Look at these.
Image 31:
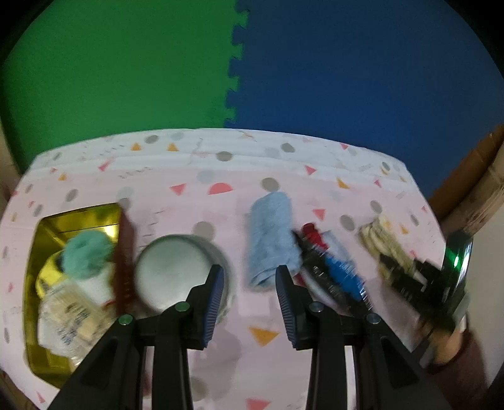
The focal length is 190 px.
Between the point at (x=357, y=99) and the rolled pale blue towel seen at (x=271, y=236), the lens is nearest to the rolled pale blue towel seen at (x=271, y=236).
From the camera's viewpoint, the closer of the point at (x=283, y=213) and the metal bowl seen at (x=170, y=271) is the metal bowl seen at (x=170, y=271).
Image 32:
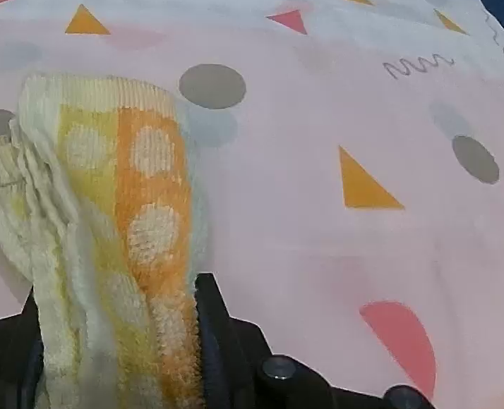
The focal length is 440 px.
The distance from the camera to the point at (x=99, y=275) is 0.091 m.
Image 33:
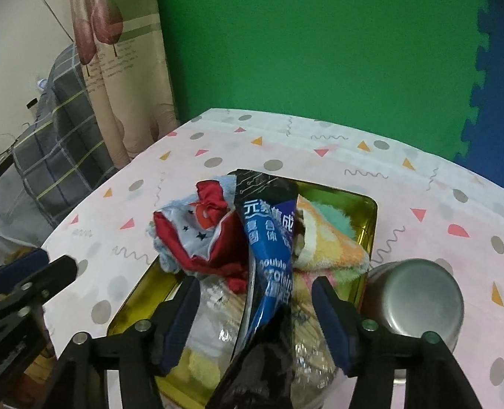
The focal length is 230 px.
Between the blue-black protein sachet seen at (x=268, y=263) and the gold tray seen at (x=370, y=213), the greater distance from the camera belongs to the gold tray.
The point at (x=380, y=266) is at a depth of 0.199 m.
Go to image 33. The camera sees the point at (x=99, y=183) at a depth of 0.699 m.
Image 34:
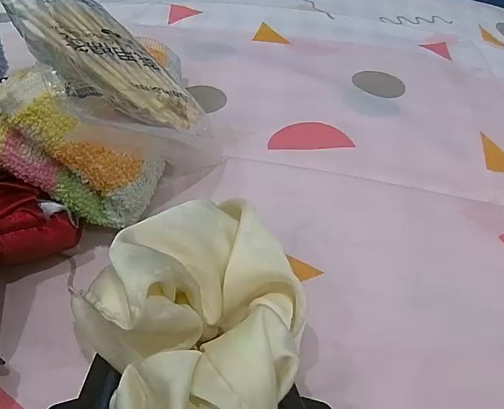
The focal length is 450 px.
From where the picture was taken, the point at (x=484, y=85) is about 0.253 m away.
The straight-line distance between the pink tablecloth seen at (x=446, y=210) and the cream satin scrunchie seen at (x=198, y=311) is 0.118 m.
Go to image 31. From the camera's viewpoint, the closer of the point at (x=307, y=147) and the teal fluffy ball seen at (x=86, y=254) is the teal fluffy ball seen at (x=86, y=254).
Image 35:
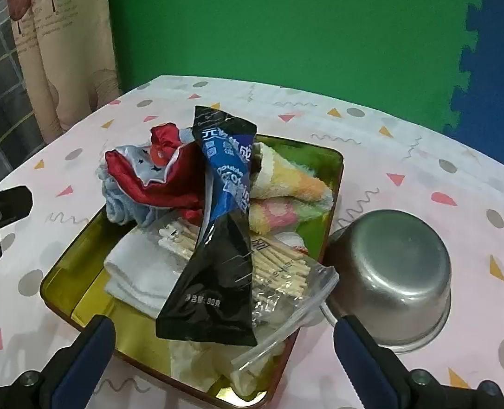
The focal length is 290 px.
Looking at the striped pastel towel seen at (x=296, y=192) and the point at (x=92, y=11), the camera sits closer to the striped pastel towel seen at (x=296, y=192).
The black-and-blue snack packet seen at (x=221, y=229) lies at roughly 0.127 m from the camera.
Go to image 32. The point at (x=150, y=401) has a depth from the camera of 0.082 m.
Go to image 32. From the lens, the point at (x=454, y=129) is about 0.215 m away.
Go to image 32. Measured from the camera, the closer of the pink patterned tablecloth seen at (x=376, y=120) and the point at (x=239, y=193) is the point at (x=239, y=193).
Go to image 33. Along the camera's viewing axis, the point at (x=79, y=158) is 0.610 m out.
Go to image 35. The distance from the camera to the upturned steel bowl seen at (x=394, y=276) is 0.173 m.
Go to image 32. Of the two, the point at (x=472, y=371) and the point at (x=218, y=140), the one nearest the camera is the point at (x=472, y=371).
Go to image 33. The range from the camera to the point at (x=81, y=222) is 0.341 m.
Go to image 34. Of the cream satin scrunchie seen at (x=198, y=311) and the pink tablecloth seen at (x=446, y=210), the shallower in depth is the cream satin scrunchie.
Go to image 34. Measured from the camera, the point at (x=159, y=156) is 0.160 m away.
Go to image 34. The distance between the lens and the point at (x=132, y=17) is 0.309 m.
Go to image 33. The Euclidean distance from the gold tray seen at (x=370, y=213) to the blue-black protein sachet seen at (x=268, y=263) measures 0.146 m.
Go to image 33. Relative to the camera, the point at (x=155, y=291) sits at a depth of 0.193 m.
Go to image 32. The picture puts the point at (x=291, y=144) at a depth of 0.179 m.
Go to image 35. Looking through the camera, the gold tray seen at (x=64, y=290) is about 0.180 m away.
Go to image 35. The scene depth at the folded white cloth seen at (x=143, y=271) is 0.195 m.
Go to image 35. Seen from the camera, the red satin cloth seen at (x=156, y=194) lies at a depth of 0.179 m.
